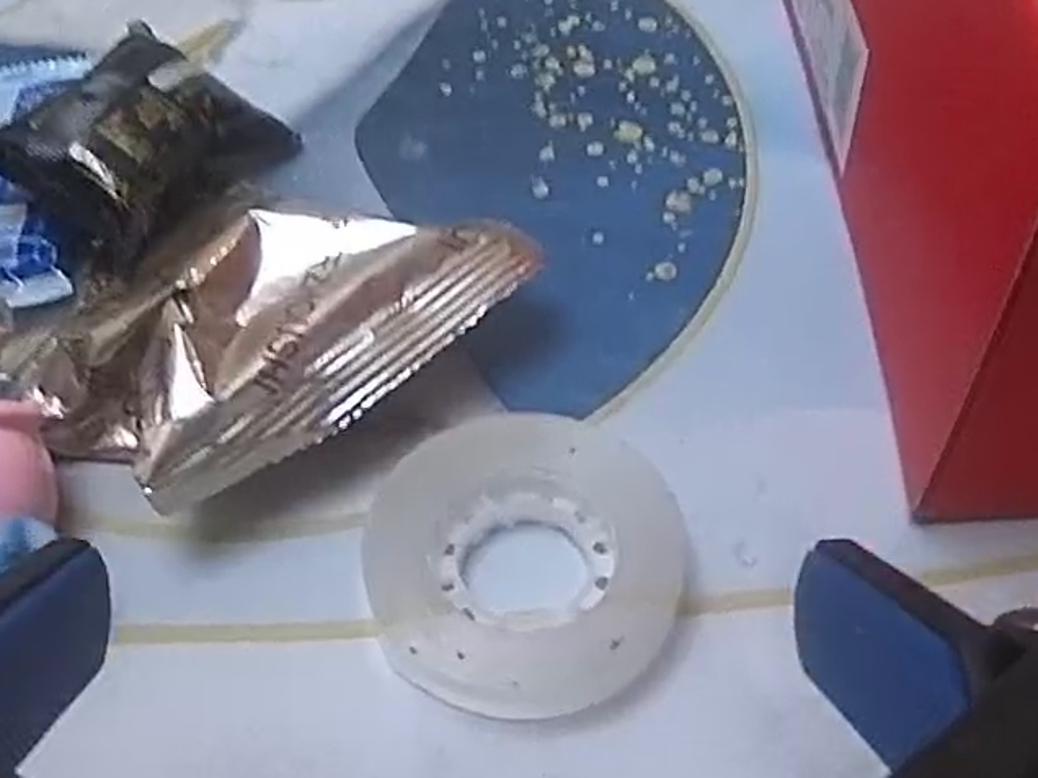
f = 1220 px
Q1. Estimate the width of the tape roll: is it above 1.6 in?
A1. yes

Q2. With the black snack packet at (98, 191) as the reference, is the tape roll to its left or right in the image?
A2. right

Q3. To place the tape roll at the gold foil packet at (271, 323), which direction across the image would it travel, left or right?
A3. left

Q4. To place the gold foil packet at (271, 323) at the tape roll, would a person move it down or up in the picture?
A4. down

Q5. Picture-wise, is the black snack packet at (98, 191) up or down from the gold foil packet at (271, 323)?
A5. up

